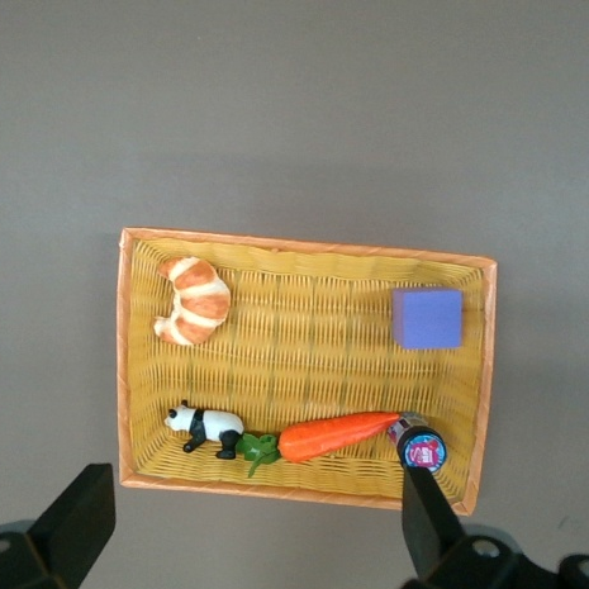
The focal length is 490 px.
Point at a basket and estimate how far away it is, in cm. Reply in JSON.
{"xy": [303, 348], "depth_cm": 58.3}
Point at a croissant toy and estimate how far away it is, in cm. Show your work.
Position in the image: (202, 298)
Edges: (190, 345), (196, 257)
Span in the image = sqrt((196 - 190)^2 + (345 - 257)^2) = 88 px
Actual span: about 9.8 cm
Distance = focal length * actual span / span in the image = 490 * 9.8 / 88 = 54.6 cm
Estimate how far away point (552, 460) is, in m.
0.598
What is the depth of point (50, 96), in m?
0.563
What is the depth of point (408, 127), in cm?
56.1
